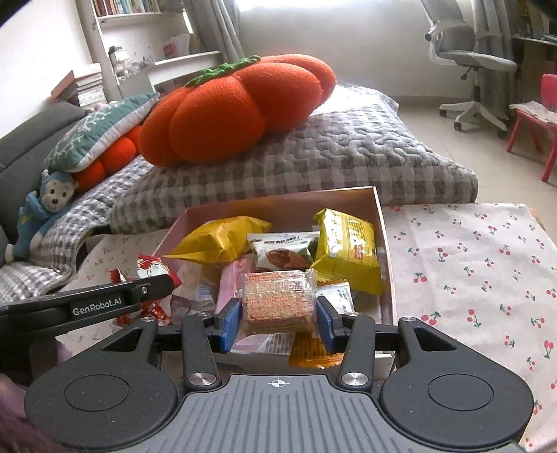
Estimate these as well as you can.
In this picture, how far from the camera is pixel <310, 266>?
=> It's about 0.219 metres away.
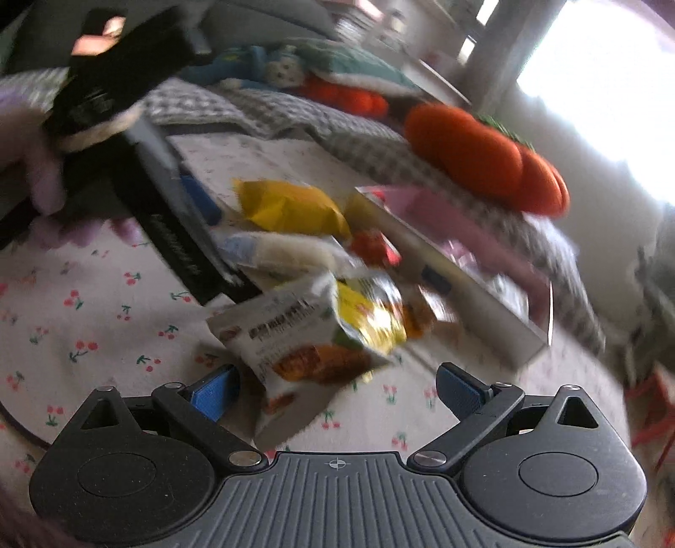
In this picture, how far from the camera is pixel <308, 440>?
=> It's about 0.149 metres away.
